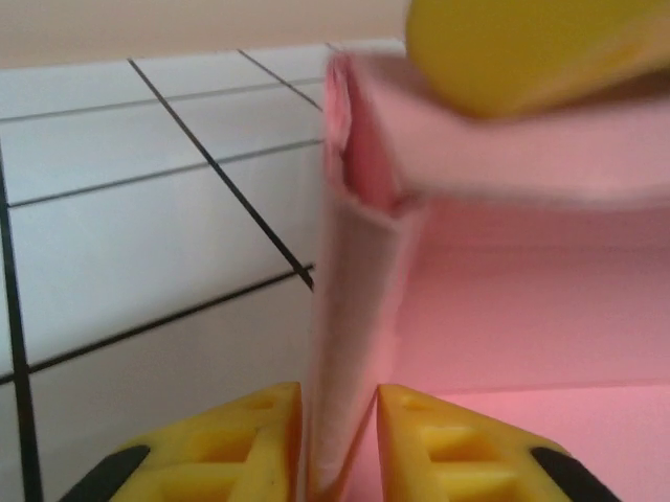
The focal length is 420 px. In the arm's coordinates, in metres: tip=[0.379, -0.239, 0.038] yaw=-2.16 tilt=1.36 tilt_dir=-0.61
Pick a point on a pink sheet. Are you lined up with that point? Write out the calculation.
Pink sheet: at (433, 190)
Going straight down, the gripper lands at: (339, 403)
Error right in the picture ≈ 0.004 m
Error up in the picture ≈ -0.013 m (measured in the arm's xy plane; from this camera angle, the point appears above the landing spot)
Picture right, in the arm's axes = (cos(yaw), sin(yaw)) = (cos(-2.16), sin(-2.16)) = (-0.556, -0.831)
Picture up, in the arm's axes = (-sin(yaw), cos(yaw)) = (0.831, -0.556)
Move = error right × picture right + error up × picture up = 0.004 × (-0.556, -0.831) + (-0.013) × (0.831, -0.556) = (-0.013, 0.004) m
Goal = tip + move = (0.379, -0.239) + (-0.013, 0.004) = (0.366, -0.235) m
Distance to move = √((-0.013)² + 0.004²) = 0.014 m
Lined up (within 0.02 m)? 0.014 < 0.02, so yes
